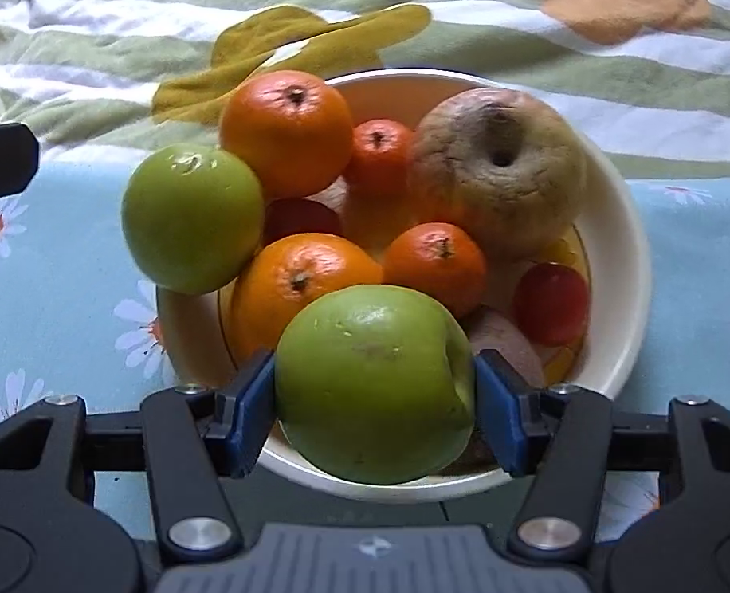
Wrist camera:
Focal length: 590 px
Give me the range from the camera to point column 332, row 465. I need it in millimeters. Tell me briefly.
Along the camera's viewing axis, point column 332, row 465 is 130 mm out.
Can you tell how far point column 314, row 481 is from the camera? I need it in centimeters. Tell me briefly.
Point column 314, row 481 is at a depth of 18.5 cm.
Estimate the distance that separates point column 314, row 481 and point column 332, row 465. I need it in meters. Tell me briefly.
The real-world distance between point column 314, row 481 and point column 332, row 465 is approximately 0.060 m.
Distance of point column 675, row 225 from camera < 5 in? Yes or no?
No
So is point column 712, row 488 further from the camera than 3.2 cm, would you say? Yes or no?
Yes
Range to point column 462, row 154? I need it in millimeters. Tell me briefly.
Relative to the camera, point column 462, row 154 sits at a depth of 211 mm.
